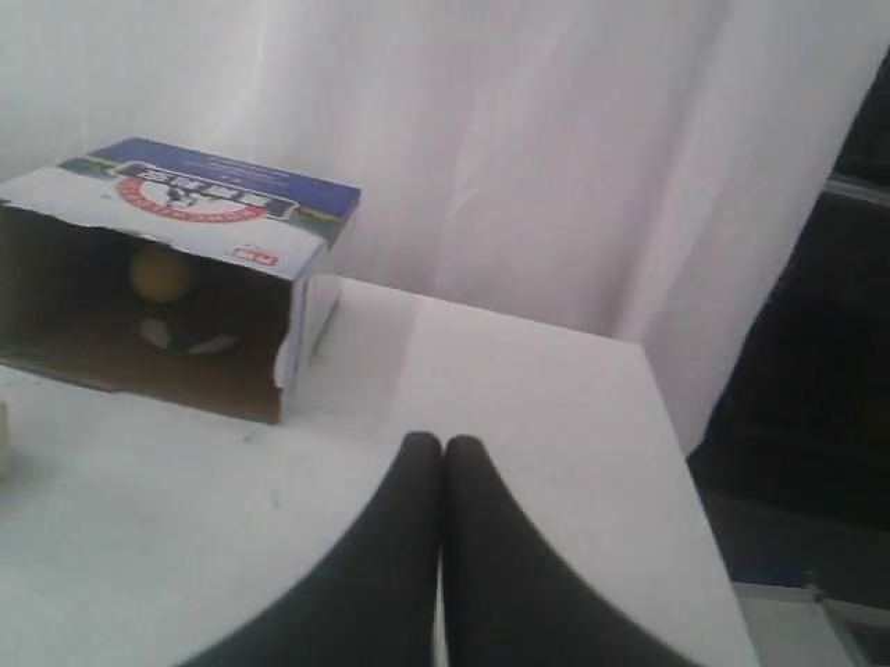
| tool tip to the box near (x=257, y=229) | 43.9 cm |
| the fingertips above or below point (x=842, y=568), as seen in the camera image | above |
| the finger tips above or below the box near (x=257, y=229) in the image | below |
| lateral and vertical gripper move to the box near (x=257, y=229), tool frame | left: 13.7 cm, down: 5.9 cm |
